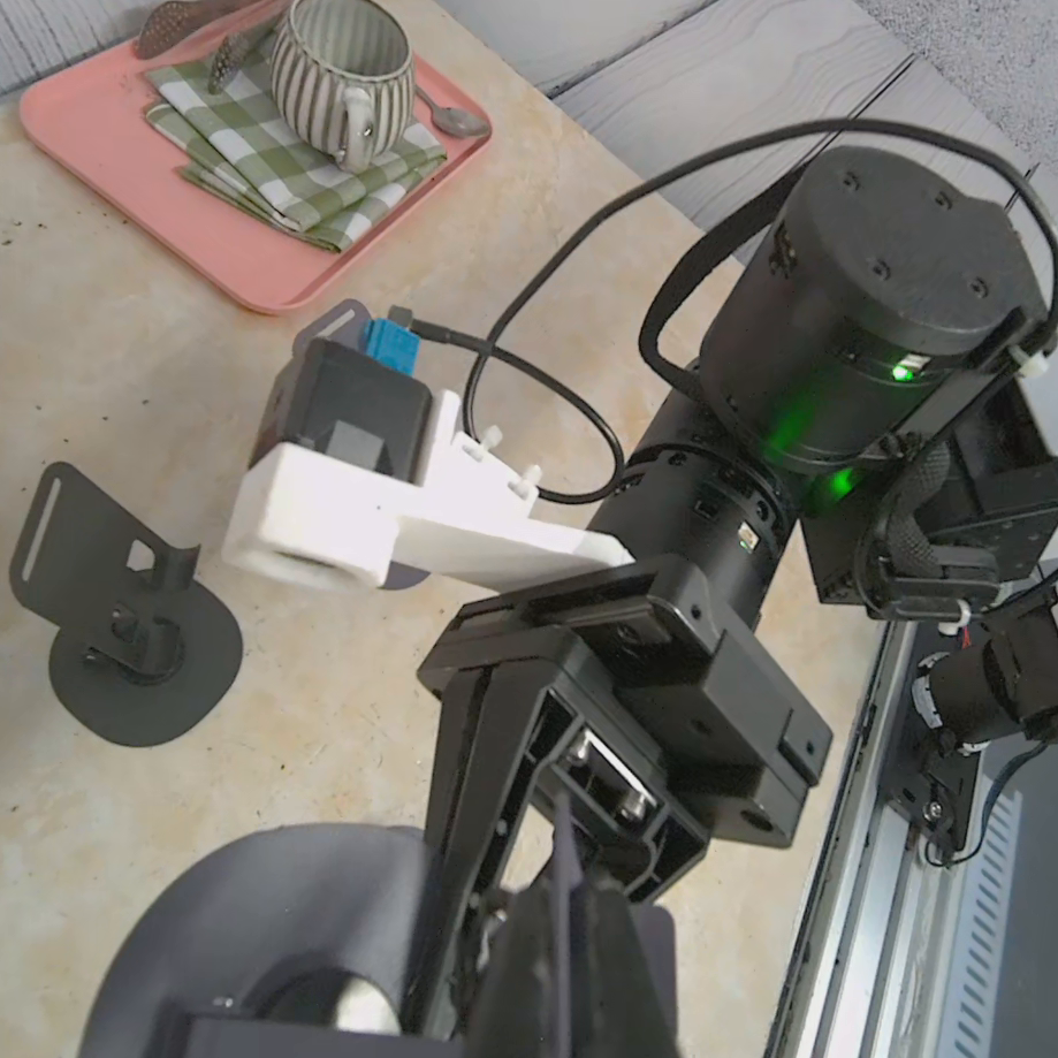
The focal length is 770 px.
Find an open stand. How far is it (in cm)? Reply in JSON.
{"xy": [128, 631], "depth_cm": 33.5}
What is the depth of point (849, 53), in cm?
64.6
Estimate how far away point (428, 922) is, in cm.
16.3
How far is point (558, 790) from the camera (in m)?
0.17
